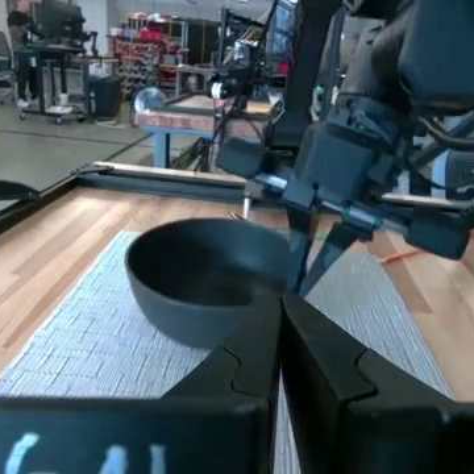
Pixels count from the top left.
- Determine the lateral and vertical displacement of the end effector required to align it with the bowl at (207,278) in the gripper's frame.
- Left by 5.1 centimeters / down by 12.0 centimeters.
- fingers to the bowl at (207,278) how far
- 30.9 centimeters.
